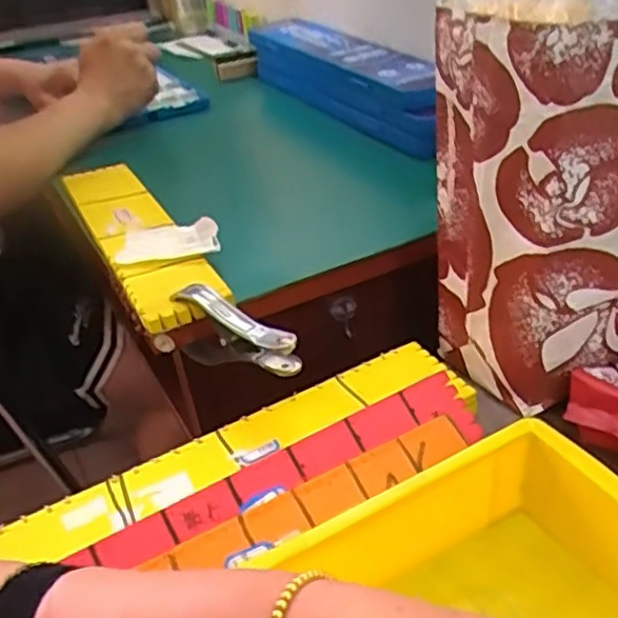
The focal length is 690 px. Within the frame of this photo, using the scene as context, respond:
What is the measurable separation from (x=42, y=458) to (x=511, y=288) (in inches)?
33.15

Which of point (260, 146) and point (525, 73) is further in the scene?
point (260, 146)

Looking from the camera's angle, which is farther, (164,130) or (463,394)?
(164,130)

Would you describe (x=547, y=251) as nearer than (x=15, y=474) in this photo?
Yes

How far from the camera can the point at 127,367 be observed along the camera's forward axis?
3.273 feet

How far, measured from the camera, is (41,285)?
1.003 metres

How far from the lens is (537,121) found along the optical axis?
1.416 feet

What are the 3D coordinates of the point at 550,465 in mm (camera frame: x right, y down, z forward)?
(151, 98, 418)

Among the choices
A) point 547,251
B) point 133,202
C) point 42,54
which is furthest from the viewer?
point 42,54

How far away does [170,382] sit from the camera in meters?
1.020

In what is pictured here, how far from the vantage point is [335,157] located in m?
1.077

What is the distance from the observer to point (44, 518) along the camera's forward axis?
47.3 centimetres

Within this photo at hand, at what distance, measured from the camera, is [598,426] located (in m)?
0.471

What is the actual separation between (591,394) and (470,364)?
0.110 metres

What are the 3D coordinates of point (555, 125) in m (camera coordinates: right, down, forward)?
(0.152, -0.113, 0.426)

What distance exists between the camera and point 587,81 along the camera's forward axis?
1.338ft

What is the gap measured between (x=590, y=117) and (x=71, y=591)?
1.240 ft

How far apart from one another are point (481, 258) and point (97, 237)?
1.255ft

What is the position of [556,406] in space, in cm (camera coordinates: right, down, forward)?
(19.4, 7.7, 52.6)

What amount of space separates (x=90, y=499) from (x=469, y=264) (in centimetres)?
31.6

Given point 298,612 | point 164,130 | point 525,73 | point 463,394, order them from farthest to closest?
point 164,130 > point 463,394 > point 525,73 > point 298,612

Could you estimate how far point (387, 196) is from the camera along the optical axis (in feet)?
3.641

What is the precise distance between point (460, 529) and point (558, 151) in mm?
245
